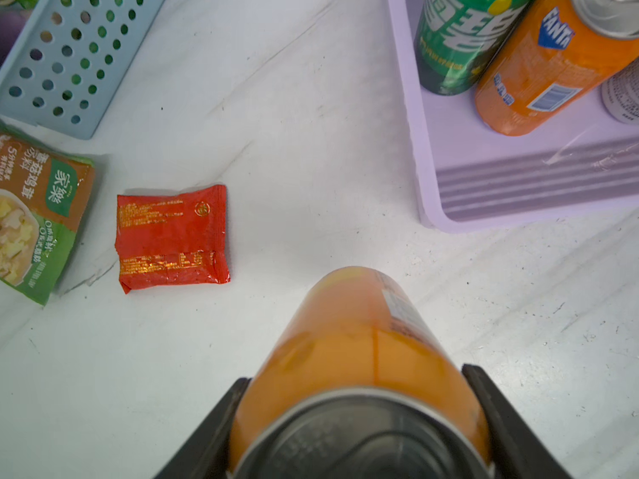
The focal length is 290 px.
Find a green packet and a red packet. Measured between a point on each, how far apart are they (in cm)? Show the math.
Green packet: pixel (11, 206), depth ≈ 26.1 cm
Red packet: pixel (172, 238), depth ≈ 24.5 cm
Offset across the image ≈ 15.8 cm
Depth offset = 26.1 - 24.5 = 1.6 cm
Straight-line distance = √(offset across the image² + depth offset²) = √(15.8² + 1.6²) = 15.9 cm
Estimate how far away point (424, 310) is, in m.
0.248
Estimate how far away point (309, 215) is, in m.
0.259
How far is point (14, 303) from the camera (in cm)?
26.6
